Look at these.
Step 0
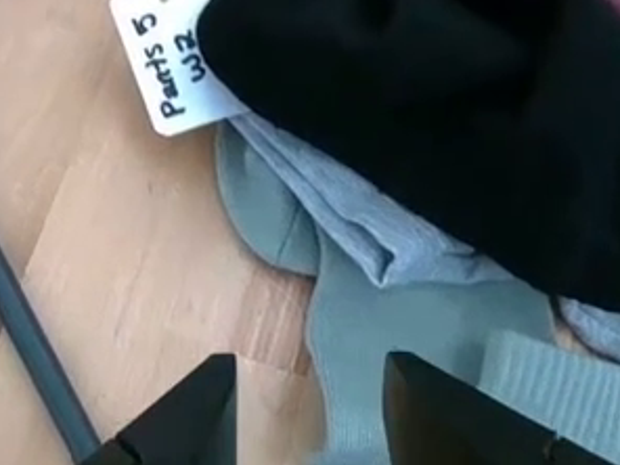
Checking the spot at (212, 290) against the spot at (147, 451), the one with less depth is the spot at (147, 451).
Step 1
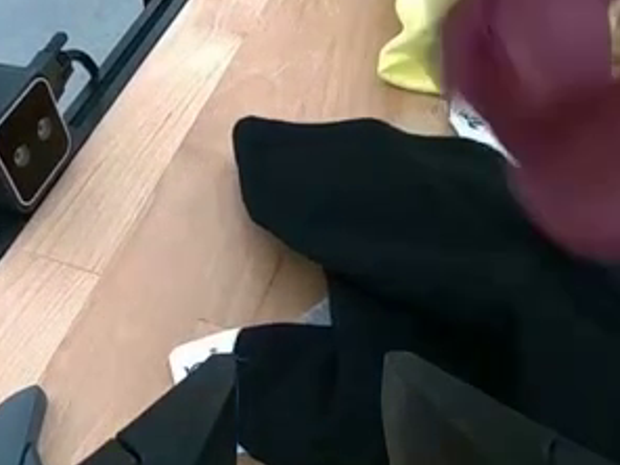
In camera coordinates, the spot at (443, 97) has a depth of 356 mm.
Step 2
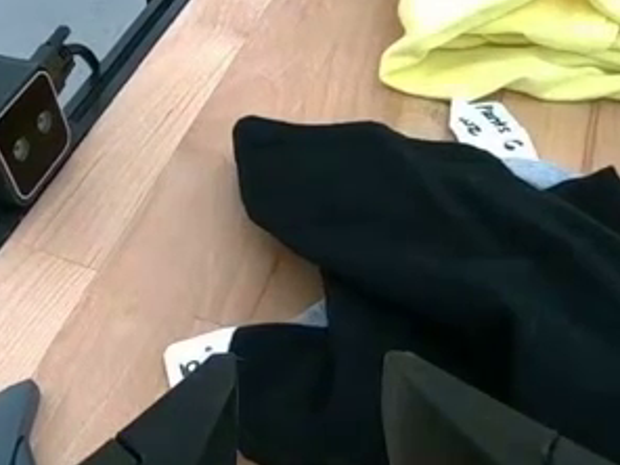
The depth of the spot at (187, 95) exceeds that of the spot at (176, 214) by 50 mm.
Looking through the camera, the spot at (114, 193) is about 304 mm away.
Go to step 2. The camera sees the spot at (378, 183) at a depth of 275 mm.
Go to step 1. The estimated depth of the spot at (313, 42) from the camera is 384 mm.
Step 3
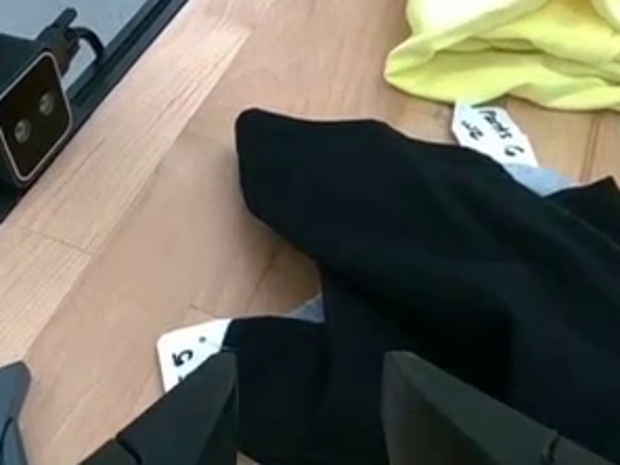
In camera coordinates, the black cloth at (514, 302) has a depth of 229 mm.
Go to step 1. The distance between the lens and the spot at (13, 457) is 216 mm.
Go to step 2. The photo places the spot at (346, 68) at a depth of 373 mm.
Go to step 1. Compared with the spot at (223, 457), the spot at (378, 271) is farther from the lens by 165 mm.
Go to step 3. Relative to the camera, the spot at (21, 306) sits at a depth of 256 mm.
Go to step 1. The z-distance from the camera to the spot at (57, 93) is 298 mm.
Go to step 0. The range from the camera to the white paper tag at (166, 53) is 217 mm.
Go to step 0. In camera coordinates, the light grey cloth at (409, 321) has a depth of 228 mm.
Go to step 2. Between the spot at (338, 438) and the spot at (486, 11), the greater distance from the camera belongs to the spot at (486, 11).
